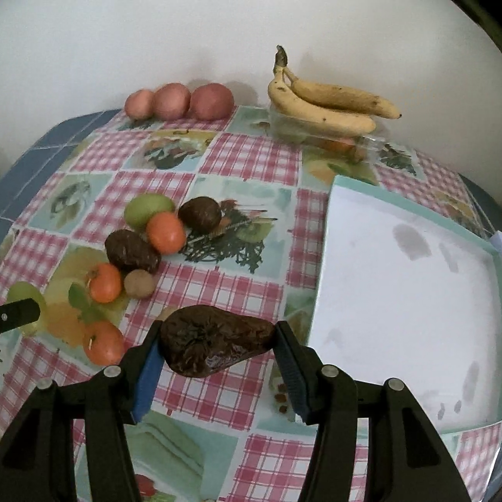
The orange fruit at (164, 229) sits 20 cm from the camera.
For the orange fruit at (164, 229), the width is 3 cm.
